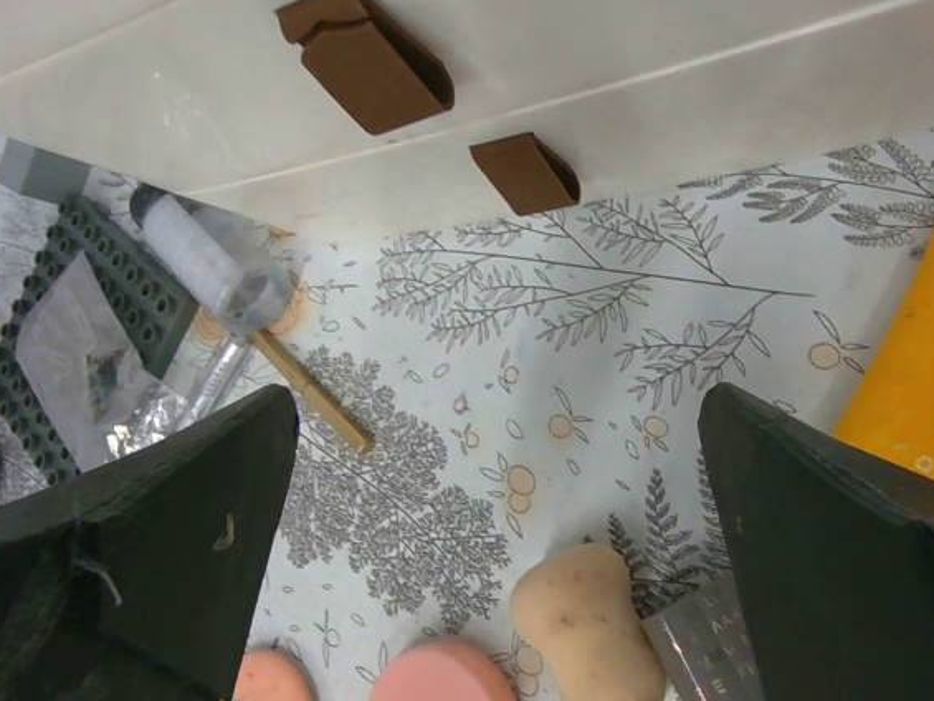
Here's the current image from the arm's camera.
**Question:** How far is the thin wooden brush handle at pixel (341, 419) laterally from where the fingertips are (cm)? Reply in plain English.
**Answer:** My estimate is 6.4 cm left.

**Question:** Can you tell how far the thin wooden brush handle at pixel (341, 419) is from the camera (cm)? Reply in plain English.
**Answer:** The camera is 28.8 cm from the thin wooden brush handle at pixel (341, 419).

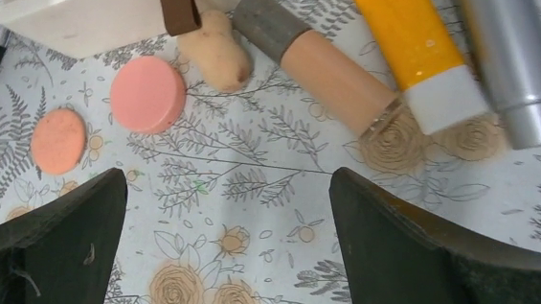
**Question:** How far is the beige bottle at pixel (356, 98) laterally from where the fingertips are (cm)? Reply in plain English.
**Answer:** My estimate is 7.0 cm right.

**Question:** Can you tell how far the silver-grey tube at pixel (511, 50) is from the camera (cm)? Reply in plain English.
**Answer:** The camera is 20.4 cm from the silver-grey tube at pixel (511, 50).

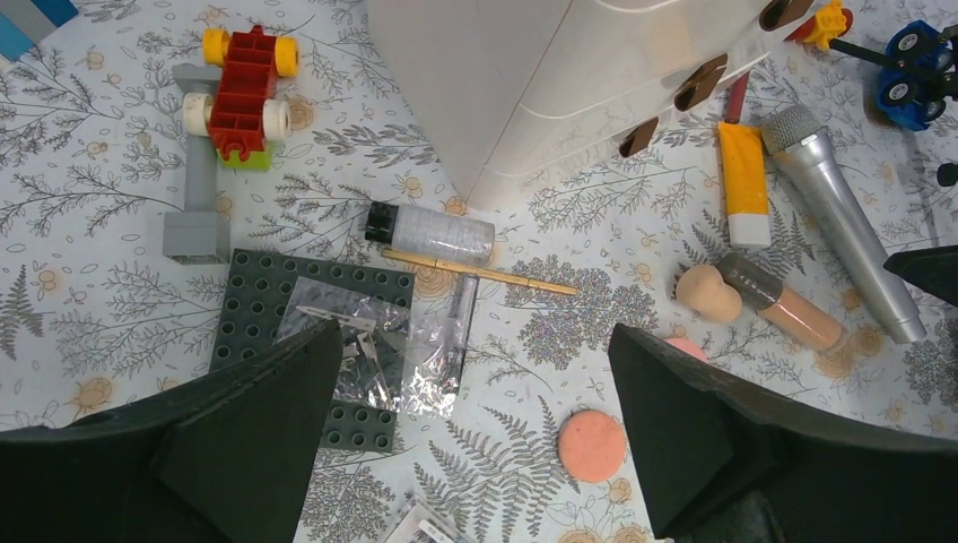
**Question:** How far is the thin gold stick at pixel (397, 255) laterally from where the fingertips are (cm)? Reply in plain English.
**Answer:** My estimate is 6.1 cm left.

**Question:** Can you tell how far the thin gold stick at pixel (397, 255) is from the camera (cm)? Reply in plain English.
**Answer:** The camera is 36.3 cm from the thin gold stick at pixel (397, 255).

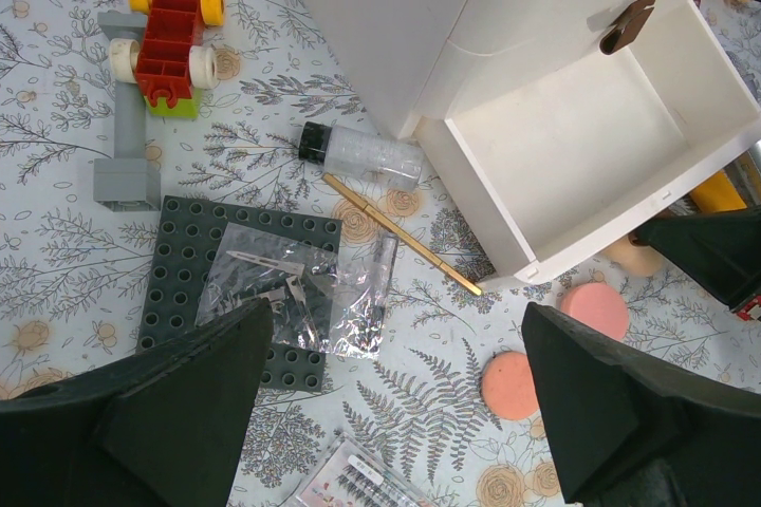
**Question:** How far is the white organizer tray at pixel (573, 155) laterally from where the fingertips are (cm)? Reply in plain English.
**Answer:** My estimate is 15.3 cm right.

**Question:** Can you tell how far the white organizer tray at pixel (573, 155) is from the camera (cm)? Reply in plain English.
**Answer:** The camera is 40.2 cm from the white organizer tray at pixel (573, 155).

